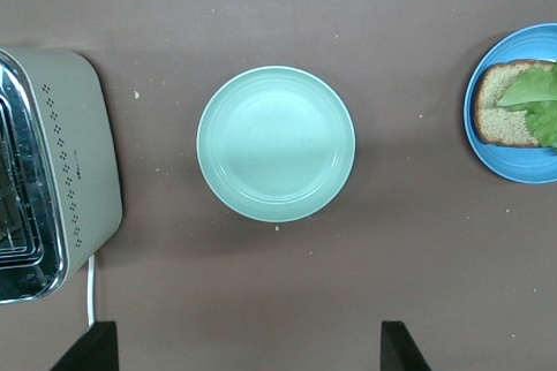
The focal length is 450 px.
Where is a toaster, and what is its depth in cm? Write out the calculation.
Location: (20, 111)
Endpoints: (14, 47), (14, 301)
Span in the image = 301 - 47 = 254 px
True span: about 24.4 cm
Depth = focal length * true span / span in the image = 450 * 24.4 / 254 = 43.2 cm
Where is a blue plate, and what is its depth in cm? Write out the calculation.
Location: (277, 134)
Endpoints: (197, 144), (354, 144)
Span in the image = 354 - 197 = 157 px
True span: about 19.9 cm
Depth = focal length * true span / span in the image = 450 * 19.9 / 157 = 57.0 cm
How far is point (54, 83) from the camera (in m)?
0.445
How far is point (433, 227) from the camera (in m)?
0.610
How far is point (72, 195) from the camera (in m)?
0.450
